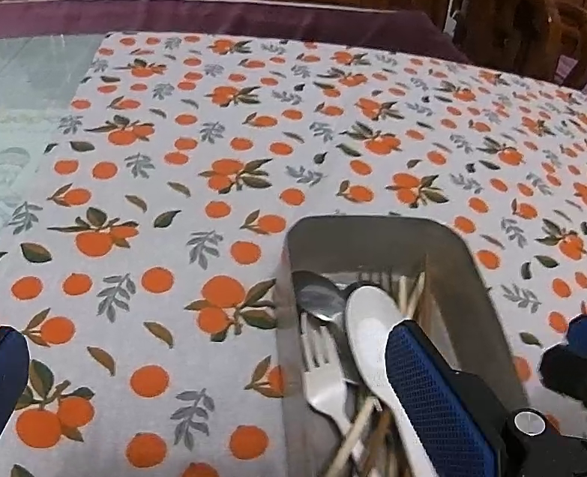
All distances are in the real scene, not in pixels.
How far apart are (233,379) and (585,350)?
0.611 feet

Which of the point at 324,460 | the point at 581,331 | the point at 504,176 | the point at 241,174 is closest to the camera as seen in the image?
the point at 581,331

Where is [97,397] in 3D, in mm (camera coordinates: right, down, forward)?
(-105, 90, 229)

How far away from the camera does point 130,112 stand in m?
0.431

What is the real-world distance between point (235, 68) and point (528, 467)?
540 millimetres

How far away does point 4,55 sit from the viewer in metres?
0.505

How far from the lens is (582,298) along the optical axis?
13.61 inches

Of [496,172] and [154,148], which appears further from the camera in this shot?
[496,172]

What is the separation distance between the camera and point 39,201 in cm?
32.3

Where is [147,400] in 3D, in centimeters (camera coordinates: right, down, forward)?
(-7.7, 9.1, 23.5)

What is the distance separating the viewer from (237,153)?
408 millimetres

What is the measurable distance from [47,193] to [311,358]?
24.5cm

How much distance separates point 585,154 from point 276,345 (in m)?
0.523

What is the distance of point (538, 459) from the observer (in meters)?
0.067

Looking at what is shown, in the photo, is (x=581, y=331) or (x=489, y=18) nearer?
(x=581, y=331)

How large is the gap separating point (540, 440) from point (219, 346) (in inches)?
8.60

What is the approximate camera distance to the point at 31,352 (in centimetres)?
23.7

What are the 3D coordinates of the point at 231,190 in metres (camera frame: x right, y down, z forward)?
(-0.050, -0.039, 0.371)

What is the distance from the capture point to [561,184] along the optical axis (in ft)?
1.539

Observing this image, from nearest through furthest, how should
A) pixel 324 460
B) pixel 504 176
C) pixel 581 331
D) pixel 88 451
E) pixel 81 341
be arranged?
pixel 581 331 < pixel 88 451 < pixel 324 460 < pixel 81 341 < pixel 504 176

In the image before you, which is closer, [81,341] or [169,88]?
[81,341]

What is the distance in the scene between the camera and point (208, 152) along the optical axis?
1.318 ft
